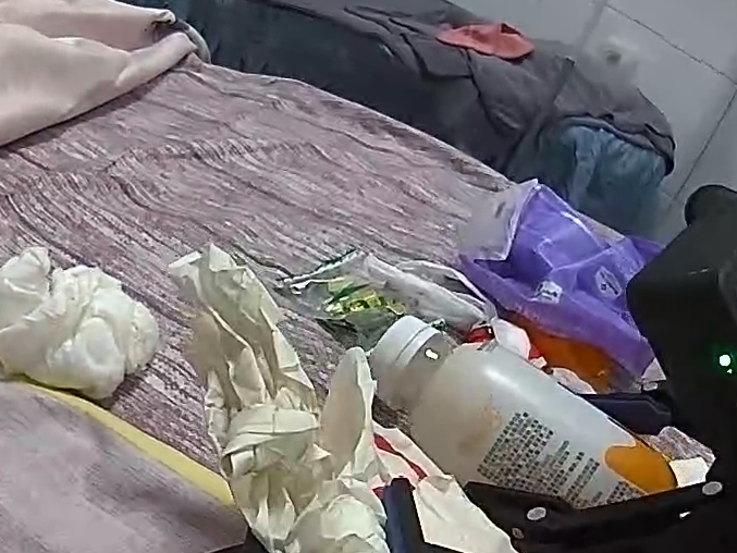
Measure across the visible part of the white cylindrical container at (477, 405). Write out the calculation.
Physical size ~ 5.1 cm
Edges: (482, 481), (549, 377)
Apparent size = sqrt((549 - 482)**2 + (481 - 377)**2) = 124 px
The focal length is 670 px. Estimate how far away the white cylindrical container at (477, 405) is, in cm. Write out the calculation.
Distance = focal length * physical size / apparent size = 670 * 5.1 / 124 = 27.6 cm
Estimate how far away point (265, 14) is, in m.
1.12
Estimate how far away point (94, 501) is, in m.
0.21
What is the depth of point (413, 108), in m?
0.90
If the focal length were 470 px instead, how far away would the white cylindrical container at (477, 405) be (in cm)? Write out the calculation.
Distance = focal length * physical size / apparent size = 470 * 5.1 / 124 = 19.3 cm
